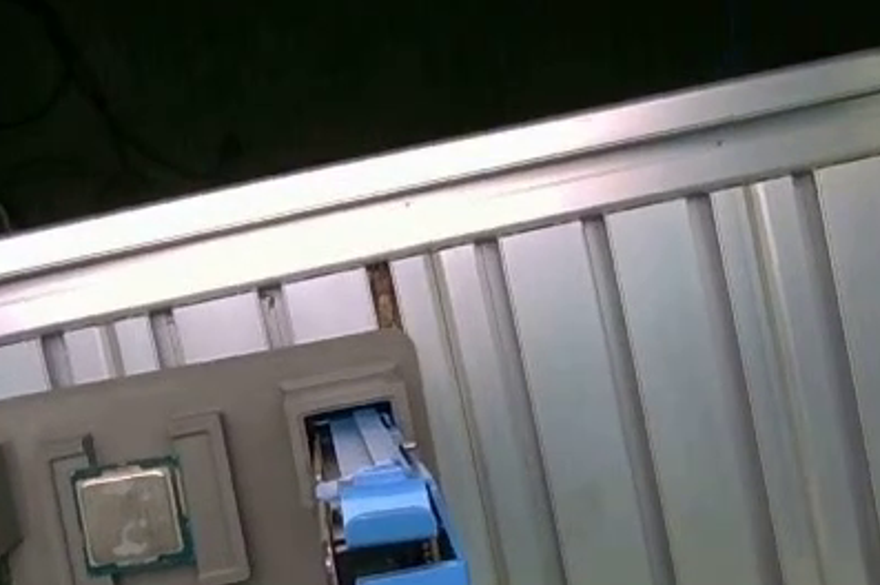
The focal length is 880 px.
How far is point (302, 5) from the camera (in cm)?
113.2
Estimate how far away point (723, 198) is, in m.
0.318
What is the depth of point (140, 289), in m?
0.314
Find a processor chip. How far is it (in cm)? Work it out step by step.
Position in the image: (129, 510)
Edges: (122, 469), (138, 565)
Apparent size = √((138 - 122)² + (565 - 469)²) = 97 px
Actual size ≈ 3.3 cm
Depth = focal length · actual size / apparent size = 880 · 3.3 / 97 = 29.9 cm
